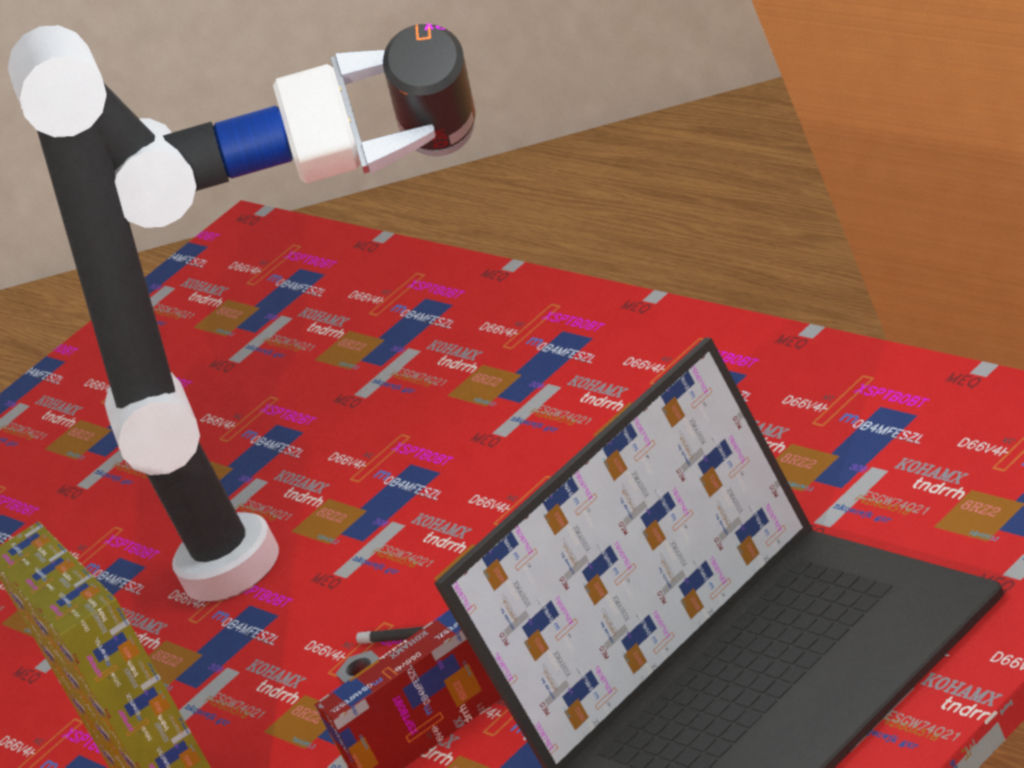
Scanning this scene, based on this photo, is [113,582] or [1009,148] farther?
[1009,148]

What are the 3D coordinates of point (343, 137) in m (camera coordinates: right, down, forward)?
(-0.153, -0.224, 3.181)

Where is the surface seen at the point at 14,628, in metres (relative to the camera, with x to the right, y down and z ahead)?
(-0.492, 0.242, 3.454)

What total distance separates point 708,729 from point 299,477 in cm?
74.4

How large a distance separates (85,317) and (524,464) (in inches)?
115.15

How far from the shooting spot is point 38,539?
2.98 m

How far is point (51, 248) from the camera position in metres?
6.31

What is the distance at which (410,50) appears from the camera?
10.390ft

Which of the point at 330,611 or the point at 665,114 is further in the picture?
the point at 665,114

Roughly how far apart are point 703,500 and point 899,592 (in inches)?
7.26

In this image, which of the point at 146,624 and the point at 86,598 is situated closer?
the point at 86,598

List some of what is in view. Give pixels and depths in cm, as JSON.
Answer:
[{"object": "laptop", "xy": [696, 600], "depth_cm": 297.2}]

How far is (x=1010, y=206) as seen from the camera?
431.3 cm

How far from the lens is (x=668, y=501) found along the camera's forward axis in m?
2.95

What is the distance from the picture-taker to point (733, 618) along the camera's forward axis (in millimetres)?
2981

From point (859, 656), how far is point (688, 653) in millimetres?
166

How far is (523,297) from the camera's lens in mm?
3606

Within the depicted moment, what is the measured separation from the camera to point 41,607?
2.88 m
